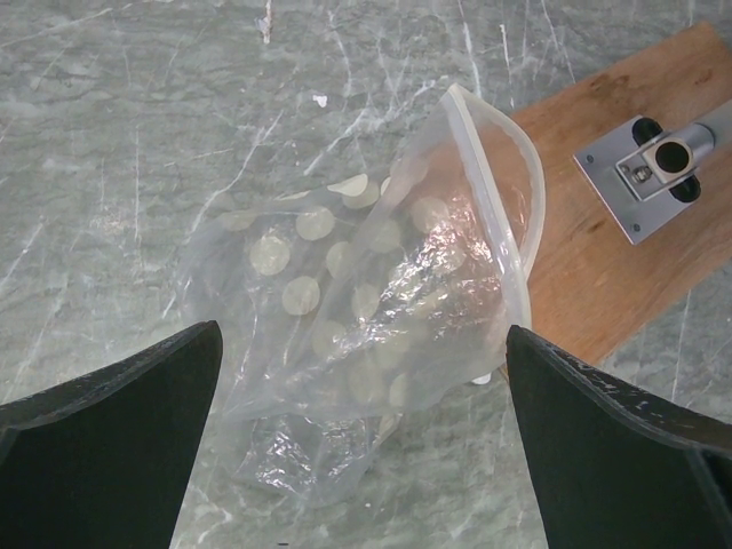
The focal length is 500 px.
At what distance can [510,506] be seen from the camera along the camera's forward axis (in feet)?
1.205

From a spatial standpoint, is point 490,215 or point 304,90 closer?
point 490,215

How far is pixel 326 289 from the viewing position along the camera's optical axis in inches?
14.75

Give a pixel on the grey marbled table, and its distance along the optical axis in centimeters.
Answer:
(48,172), 35.0 centimeters

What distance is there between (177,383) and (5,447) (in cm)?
5.4

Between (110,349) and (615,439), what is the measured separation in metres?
0.330

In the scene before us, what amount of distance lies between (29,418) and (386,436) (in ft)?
0.944

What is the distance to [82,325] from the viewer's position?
331 millimetres

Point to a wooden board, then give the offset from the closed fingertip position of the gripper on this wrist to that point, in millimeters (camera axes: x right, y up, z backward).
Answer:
(631, 286), offset (235, 8, -275)

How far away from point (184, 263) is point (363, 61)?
231 millimetres

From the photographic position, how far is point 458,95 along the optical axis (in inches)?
10.69

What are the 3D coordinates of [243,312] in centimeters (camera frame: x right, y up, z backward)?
(-8.8, -2.7, -35.7)

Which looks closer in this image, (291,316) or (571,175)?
(291,316)

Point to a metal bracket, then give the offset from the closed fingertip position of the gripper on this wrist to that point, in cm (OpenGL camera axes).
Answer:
(643, 172), offset (24.6, 10.9, -27.6)

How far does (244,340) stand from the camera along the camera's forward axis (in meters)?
0.352

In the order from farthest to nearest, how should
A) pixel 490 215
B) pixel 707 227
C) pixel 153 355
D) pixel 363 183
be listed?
pixel 707 227
pixel 363 183
pixel 490 215
pixel 153 355

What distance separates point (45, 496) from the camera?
0.242 feet

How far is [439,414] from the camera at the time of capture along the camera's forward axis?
372mm

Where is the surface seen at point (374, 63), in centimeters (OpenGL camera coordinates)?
(0.8, 18.5, -43.4)

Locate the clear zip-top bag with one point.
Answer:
(357,309)

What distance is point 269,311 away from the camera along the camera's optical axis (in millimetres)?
361
